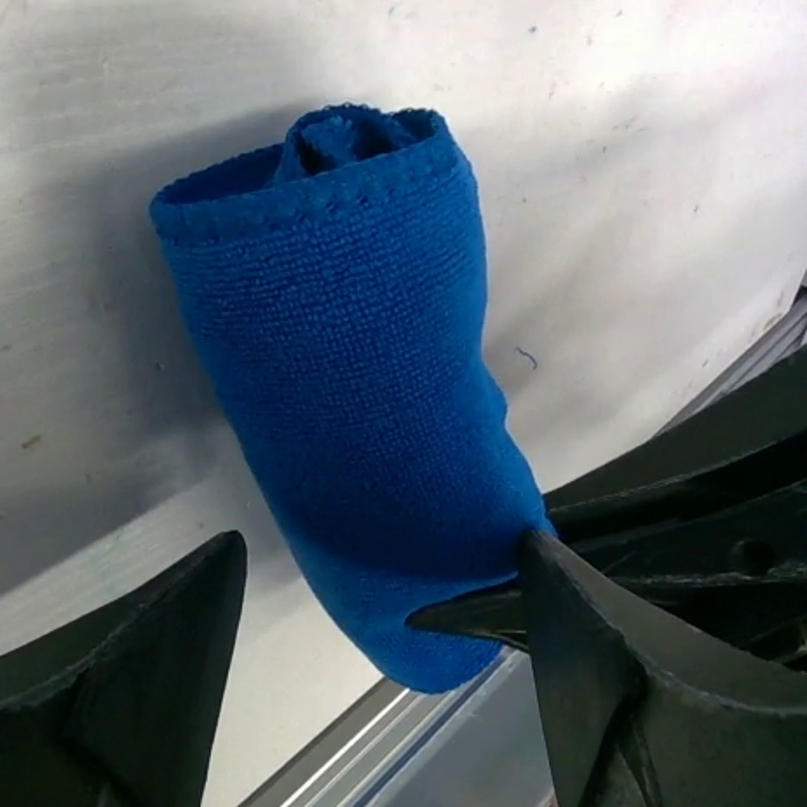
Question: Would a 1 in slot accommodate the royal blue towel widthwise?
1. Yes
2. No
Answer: 2

